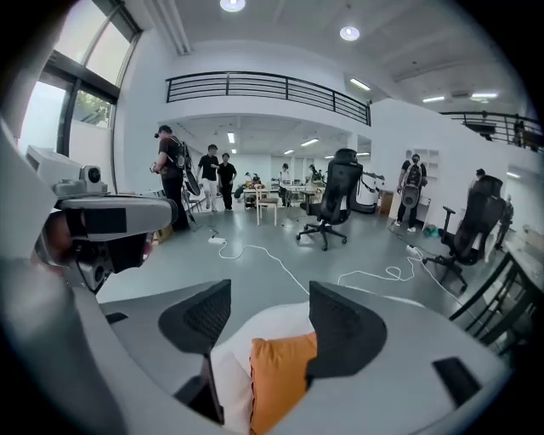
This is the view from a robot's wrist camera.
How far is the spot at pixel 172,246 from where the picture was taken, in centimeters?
Somewhere near 145.3cm.
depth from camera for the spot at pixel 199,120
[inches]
About 101.7in from the camera.
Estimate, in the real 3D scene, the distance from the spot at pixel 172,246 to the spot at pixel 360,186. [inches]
Approximately 158.0in.
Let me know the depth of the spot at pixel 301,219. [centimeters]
About 244.7cm.
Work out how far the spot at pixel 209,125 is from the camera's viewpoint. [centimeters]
302.8cm from the camera.
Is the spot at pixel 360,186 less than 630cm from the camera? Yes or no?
Yes
